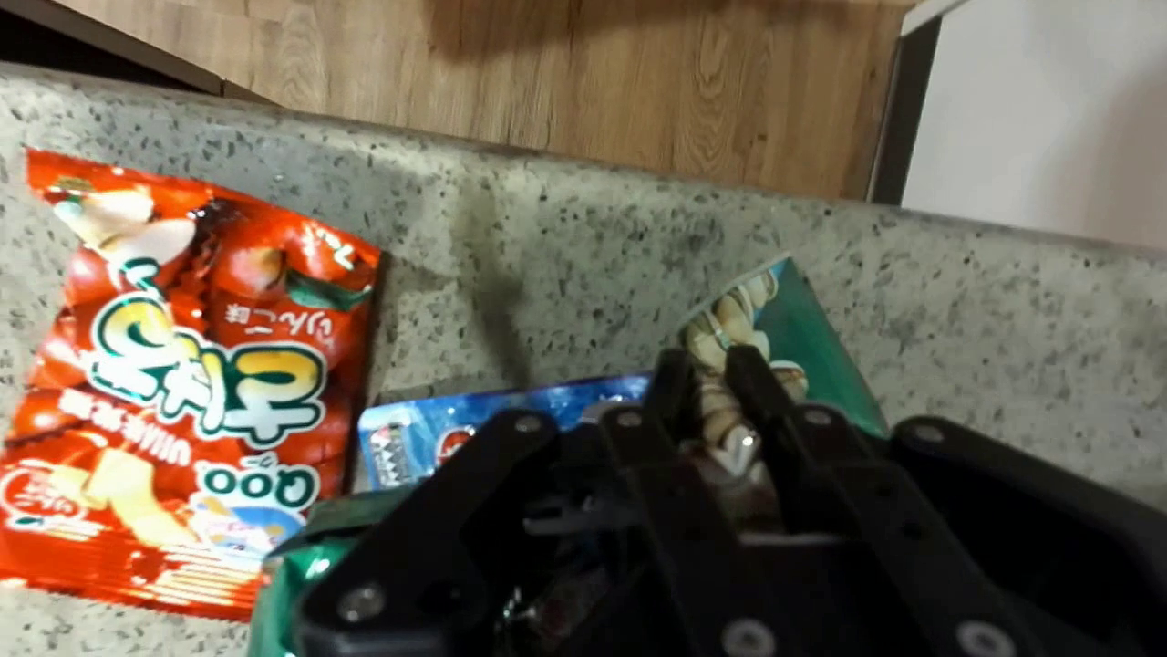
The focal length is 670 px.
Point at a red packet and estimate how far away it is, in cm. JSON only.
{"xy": [176, 441], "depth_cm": 20.5}
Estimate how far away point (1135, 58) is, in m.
0.55
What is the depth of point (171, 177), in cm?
19.7
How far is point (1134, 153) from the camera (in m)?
0.53
